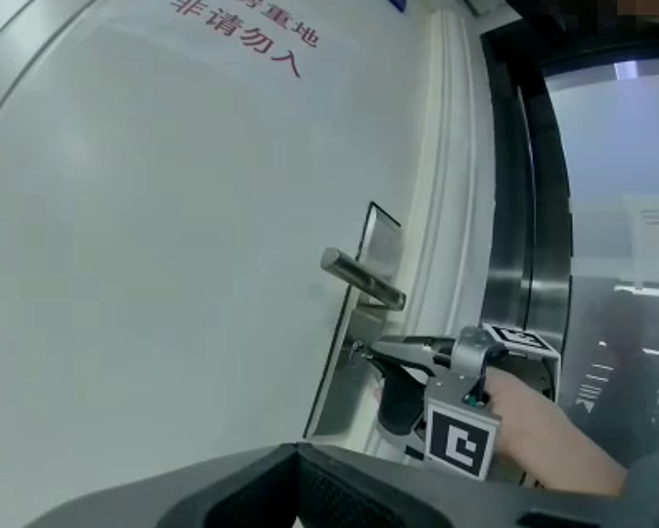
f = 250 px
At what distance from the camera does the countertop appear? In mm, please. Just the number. No countertop visible
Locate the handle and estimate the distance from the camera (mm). column 360, row 277, 254 mm
